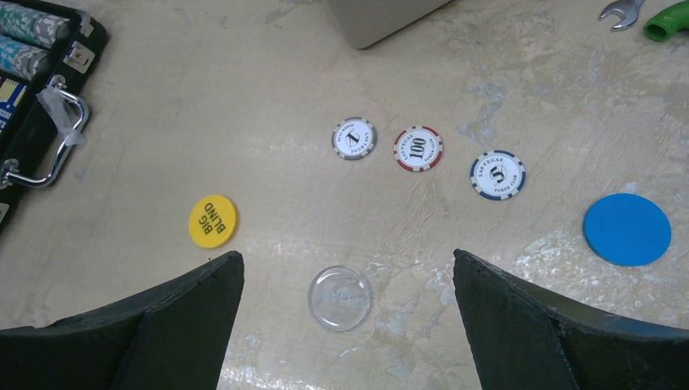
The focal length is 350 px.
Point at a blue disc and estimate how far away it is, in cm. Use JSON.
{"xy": [627, 231], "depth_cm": 23.8}
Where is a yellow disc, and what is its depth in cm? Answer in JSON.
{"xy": [214, 213], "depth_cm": 32.6}
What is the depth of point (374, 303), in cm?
27.4
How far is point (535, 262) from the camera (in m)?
0.252
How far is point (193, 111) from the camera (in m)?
0.367
